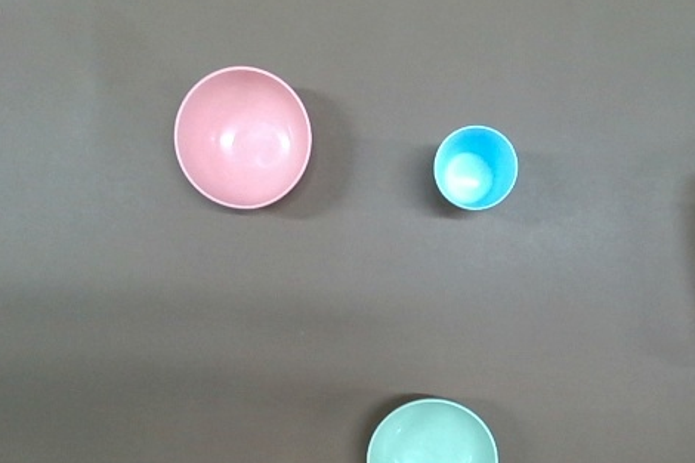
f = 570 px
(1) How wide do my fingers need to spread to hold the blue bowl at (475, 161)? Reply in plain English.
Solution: The physical width of the blue bowl at (475, 161) comes out to 3.2 in.
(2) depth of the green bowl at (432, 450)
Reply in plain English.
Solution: The distance between the lens and the green bowl at (432, 450) is 24.9 in.
